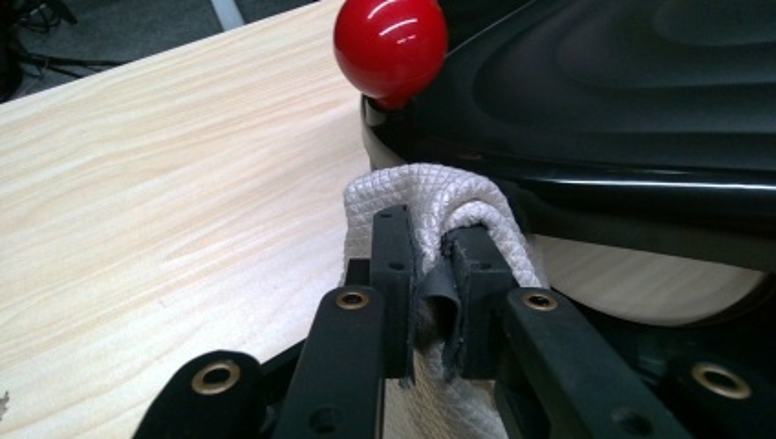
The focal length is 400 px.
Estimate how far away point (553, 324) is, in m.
0.064
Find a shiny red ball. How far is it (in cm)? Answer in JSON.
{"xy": [390, 41], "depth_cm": 10.2}
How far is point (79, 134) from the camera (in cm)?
27.2
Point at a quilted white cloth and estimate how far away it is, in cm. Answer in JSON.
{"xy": [431, 194], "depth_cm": 9.8}
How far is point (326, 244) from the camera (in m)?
0.233
